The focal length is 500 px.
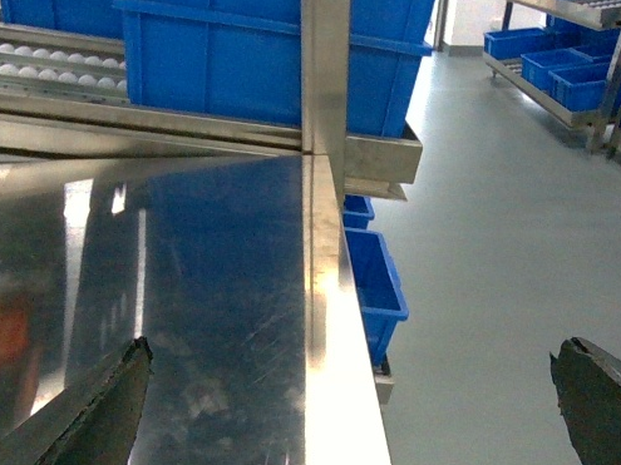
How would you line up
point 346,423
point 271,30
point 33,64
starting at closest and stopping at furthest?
point 346,423, point 271,30, point 33,64

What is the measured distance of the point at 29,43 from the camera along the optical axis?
3.677ft

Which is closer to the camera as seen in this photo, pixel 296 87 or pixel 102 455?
pixel 102 455

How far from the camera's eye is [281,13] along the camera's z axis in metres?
0.738

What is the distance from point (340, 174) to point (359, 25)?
222 millimetres

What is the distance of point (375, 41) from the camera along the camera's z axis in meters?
0.749

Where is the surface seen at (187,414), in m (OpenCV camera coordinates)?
(-0.084, 0.124, 0.338)

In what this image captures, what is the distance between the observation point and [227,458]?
309 millimetres

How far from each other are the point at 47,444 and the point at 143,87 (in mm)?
807

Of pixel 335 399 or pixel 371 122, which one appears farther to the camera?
pixel 371 122

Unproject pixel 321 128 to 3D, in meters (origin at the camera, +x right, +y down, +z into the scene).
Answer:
(0.016, -0.151, 0.731)

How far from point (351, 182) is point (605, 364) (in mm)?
776

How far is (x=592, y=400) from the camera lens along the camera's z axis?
85mm

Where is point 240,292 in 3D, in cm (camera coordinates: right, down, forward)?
(-6.5, 5.5, 46.0)

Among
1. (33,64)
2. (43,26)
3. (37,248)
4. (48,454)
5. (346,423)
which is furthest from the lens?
(43,26)

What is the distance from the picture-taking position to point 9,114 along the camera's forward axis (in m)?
0.764

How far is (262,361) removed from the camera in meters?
0.383

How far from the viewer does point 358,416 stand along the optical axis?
338 mm

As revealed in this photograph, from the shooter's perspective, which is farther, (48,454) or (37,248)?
(37,248)

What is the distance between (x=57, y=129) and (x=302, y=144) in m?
0.364

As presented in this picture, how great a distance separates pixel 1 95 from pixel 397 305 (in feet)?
2.744

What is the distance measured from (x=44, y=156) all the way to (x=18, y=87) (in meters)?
0.255

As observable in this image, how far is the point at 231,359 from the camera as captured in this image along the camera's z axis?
1.264 feet
